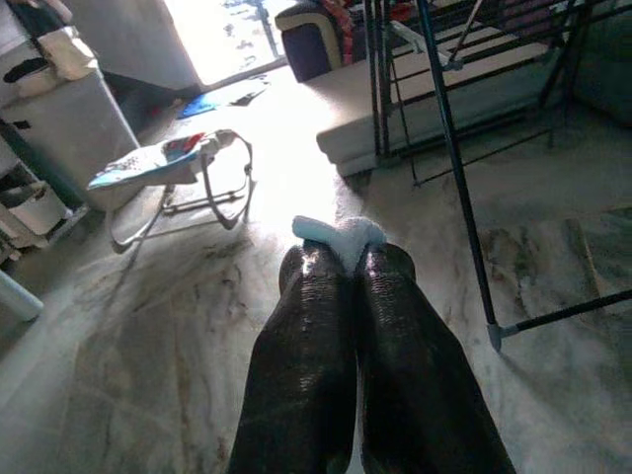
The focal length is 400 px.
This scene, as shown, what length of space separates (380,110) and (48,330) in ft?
3.85

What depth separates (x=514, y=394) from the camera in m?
0.69

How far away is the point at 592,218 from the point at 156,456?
3.544 ft

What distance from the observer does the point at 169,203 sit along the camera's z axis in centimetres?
156.8

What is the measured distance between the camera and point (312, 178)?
141.0 centimetres

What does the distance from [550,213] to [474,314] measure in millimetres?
355

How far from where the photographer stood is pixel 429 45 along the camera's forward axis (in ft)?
1.97

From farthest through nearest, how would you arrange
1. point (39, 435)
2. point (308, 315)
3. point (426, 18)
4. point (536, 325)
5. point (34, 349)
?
1. point (34, 349)
2. point (39, 435)
3. point (536, 325)
4. point (426, 18)
5. point (308, 315)

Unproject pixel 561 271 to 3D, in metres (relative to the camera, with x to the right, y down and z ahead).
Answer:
(0.513, 0.075, 0.842)

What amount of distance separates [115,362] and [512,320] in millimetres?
943

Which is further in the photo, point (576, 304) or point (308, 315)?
point (576, 304)

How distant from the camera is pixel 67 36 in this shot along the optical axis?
1.41 meters

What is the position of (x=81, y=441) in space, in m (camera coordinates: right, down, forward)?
(-0.518, 0.451, 0.874)

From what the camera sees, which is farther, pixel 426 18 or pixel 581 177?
pixel 581 177

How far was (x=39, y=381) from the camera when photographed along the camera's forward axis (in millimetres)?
1051

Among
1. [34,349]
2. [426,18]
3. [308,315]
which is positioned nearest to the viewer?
[308,315]

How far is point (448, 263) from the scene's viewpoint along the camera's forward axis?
0.94 metres

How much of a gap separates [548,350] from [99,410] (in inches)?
38.06

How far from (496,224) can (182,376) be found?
83.6 cm

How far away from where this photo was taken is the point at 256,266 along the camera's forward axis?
1139mm

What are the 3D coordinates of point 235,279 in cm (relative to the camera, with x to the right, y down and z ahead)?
(-23.1, 12.3, 112.1)

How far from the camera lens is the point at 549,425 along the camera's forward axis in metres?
0.64
